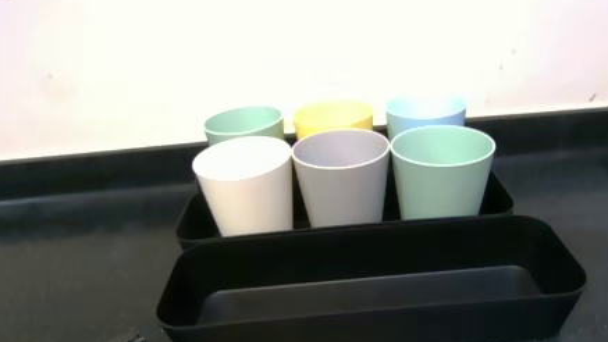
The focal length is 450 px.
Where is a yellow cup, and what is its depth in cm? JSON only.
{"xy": [340, 110], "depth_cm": 44.4}
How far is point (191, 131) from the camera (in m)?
0.493
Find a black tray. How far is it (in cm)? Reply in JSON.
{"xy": [457, 281], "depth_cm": 33.5}
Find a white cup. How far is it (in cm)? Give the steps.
Pixel: (259, 196)
Edges: (201, 190), (291, 181)
Size in pixels = √((291 - 201)² + (190 - 181)²) = 90 px
True size ≈ 6.8 cm
Distance = focal length × true size / size in pixels = 450 × 6.8 / 90 = 34.0 cm
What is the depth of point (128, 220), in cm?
45.5
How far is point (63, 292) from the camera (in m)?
0.364
